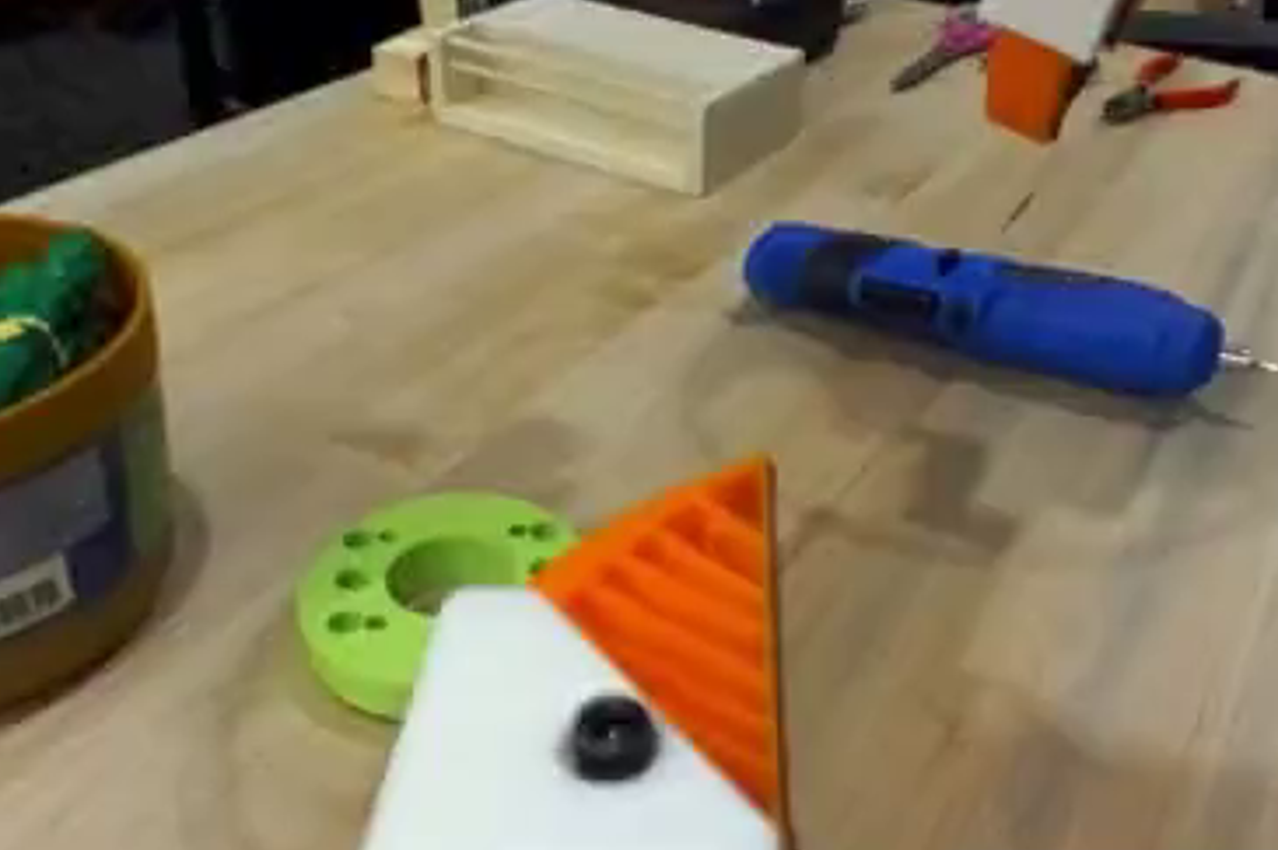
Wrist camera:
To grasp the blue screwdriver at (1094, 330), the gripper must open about 4.1 centimetres.
